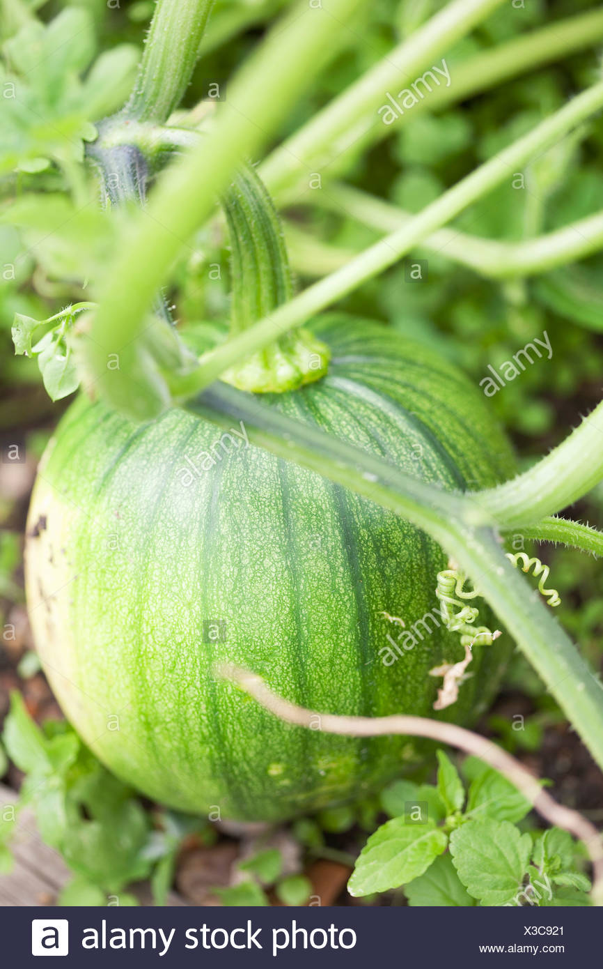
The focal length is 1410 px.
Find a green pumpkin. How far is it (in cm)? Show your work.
Location: (255, 584)
Edge pixels: (84, 735), (475, 390)
Span in the image = sqrt((475 - 84)^2 + (735 - 390)^2) = 521 px
Physical span ≈ 20.6 cm
Distance from the camera = focal length * physical span / span in the image = 1410 * 20.6 / 521 = 55.8 cm
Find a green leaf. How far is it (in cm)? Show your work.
Location: (396, 856)
Edge pixels: (347, 887), (441, 829)
Span in the image = sqrt((441 - 347)^2 + (887 - 829)^2) = 110 px
Physical span ≈ 4.1 cm
Distance from the camera = focal length * physical span / span in the image = 1410 * 4.1 / 110 = 52.6 cm
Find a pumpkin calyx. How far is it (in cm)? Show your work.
Location: (264, 293)
Edge pixels: (241, 169), (282, 392)
Span in the image = sqrt((282 - 241)^2 + (392 - 169)^2) = 227 px
Physical span ≈ 9.0 cm
Distance from the camera = focal length * physical span / span in the image = 1410 * 9.0 / 227 = 55.9 cm
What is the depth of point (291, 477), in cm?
55.0
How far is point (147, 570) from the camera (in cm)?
54.6
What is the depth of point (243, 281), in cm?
56.4
